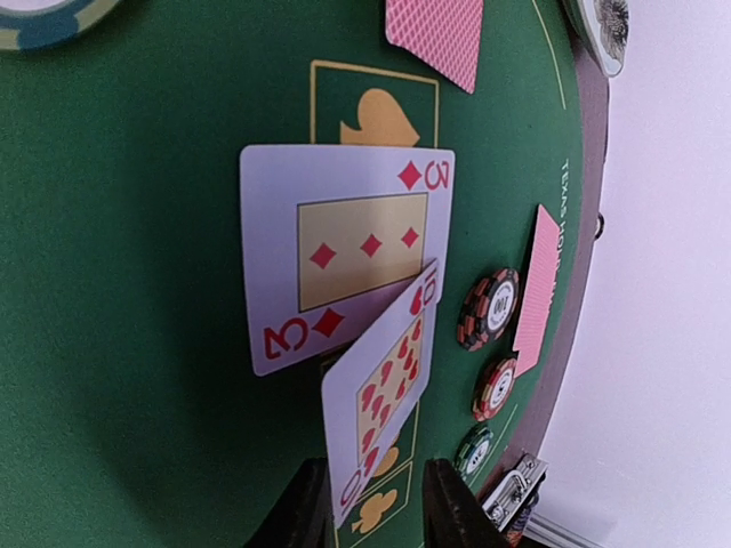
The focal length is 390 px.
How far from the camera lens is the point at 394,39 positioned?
0.095 m

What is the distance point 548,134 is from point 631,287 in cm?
28.6

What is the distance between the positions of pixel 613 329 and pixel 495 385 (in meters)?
0.308

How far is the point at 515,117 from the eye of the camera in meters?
0.172

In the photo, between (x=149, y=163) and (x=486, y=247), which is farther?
(x=486, y=247)

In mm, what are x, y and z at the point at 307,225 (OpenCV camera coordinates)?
(-17, -12, 104)

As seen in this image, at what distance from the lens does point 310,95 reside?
92mm

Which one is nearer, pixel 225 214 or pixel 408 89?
pixel 225 214

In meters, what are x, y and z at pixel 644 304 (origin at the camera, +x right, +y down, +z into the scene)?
(0.323, 0.039, 0.378)

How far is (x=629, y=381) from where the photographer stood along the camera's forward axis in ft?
1.346

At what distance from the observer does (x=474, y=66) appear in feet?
0.454

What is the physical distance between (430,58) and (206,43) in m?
0.072

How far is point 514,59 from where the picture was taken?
16.0 cm

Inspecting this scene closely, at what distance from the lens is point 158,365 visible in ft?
0.269

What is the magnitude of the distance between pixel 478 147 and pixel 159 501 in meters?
0.174

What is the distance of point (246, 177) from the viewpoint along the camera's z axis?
86 millimetres

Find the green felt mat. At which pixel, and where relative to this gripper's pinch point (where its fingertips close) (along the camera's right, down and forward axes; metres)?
(138,287), offset (-0.053, -0.051, -0.017)

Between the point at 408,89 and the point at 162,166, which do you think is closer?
the point at 162,166
